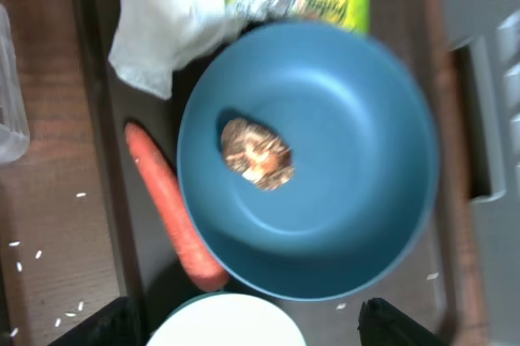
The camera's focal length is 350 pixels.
Question: To be horizontally centred in the wrist-camera photo, does the white tissue @ <172, 30> need to move right or left?
Answer: right

Question: In the image, should the carrot @ <208, 274> move up or down to reach the white tissue @ <172, 30>?
Answer: up

Question: OK, so which way does the carrot @ <208, 274> need to be slid to line up with the gripper, left or right in this view?
Answer: right

